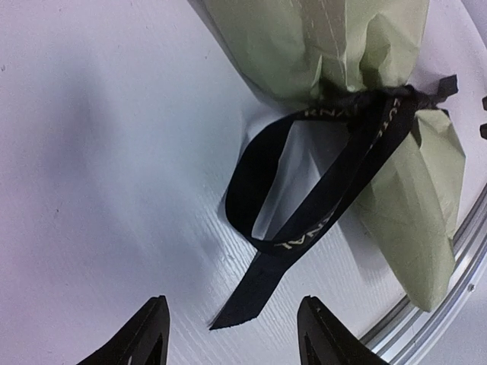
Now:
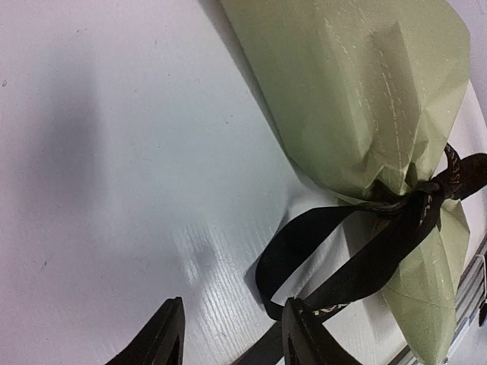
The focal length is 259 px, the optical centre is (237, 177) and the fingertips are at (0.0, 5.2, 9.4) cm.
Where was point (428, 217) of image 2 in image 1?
[395, 121]
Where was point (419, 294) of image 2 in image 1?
[398, 214]
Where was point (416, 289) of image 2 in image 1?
[394, 207]
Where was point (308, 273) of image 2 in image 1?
[278, 200]
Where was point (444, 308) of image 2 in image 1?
[432, 233]
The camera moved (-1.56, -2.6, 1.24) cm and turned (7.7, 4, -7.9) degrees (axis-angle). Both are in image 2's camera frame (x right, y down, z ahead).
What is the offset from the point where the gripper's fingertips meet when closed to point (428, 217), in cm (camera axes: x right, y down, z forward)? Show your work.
In image 1: (395, 121)
Lens distortion: too large to triangulate
Depth by eye ≈ 13.1 cm
Right of the camera ≈ 12.0 cm
Down from the camera ≈ 2.5 cm
Offset = (right, down, depth) − fingertips = (12.0, 2.5, 13.1) − (0.0, 5.2, 9.4) = (12.0, -2.7, 3.7) cm
Is that point where the fingertips would close? no
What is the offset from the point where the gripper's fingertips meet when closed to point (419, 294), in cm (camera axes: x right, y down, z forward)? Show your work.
In image 1: (398, 214)
Lens distortion: too large to triangulate
Depth by eye ≈ 13.2 cm
Right of the camera ≈ 12.3 cm
Down from the camera ≈ 7.9 cm
Offset = (right, down, depth) − fingertips = (12.3, 7.9, 13.2) − (0.0, 5.2, 9.4) = (12.3, 2.7, 3.8) cm
Is that point where the fingertips would close? no
